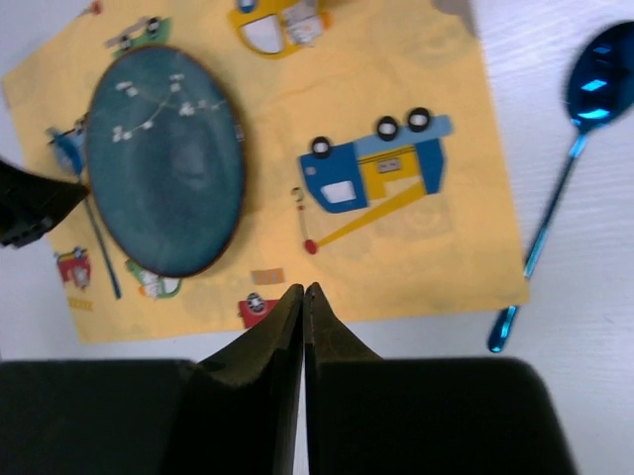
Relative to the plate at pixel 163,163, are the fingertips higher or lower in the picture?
lower
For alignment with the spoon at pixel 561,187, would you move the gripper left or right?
right
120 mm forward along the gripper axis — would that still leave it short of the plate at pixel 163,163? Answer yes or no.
yes
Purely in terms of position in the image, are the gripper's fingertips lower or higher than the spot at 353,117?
lower
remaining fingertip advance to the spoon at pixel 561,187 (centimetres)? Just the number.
9.6
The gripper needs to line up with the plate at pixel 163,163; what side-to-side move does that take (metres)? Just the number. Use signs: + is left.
+0.147
